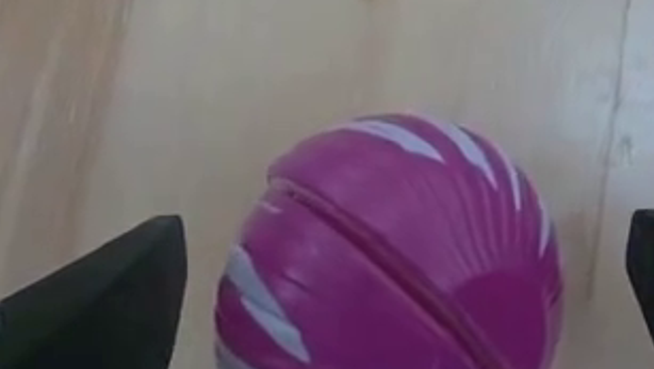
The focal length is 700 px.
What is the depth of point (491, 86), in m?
0.13
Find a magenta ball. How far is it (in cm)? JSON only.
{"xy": [390, 289], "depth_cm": 8.1}
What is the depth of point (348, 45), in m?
0.13
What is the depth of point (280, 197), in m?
0.09
